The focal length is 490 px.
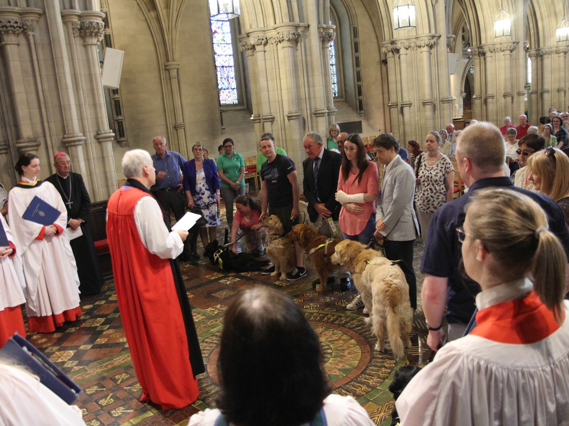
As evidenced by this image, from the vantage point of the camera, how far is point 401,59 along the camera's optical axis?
14.7 metres

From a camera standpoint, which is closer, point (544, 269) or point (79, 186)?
point (544, 269)

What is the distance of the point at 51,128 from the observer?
6.62 m

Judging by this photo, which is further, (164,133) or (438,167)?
(164,133)

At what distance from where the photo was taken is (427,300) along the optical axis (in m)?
2.36

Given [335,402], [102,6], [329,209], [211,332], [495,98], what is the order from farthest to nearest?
[495,98] > [102,6] > [329,209] > [211,332] > [335,402]

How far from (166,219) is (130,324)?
84cm

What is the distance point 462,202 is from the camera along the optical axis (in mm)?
2214

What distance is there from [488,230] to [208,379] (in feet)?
10.1

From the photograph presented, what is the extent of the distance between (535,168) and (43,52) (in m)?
6.19

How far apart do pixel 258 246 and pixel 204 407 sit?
387 centimetres

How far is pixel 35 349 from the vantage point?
5.07 ft

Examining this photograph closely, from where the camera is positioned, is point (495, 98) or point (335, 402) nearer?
point (335, 402)

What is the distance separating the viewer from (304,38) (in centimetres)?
1021

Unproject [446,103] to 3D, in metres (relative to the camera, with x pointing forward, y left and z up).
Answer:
(15.17, -4.97, 3.36)

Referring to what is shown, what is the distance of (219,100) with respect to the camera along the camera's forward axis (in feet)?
51.4

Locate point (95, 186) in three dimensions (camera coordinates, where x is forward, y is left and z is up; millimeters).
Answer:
(7111, 2774, 388)

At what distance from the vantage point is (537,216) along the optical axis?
1328mm

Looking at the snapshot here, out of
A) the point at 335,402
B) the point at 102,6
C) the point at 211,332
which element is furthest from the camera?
the point at 102,6

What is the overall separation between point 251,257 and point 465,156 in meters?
4.73

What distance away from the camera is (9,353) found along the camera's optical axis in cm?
147

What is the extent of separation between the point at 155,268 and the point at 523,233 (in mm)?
2570

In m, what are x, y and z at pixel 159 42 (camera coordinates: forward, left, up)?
(14.23, 3.66, 4.98)
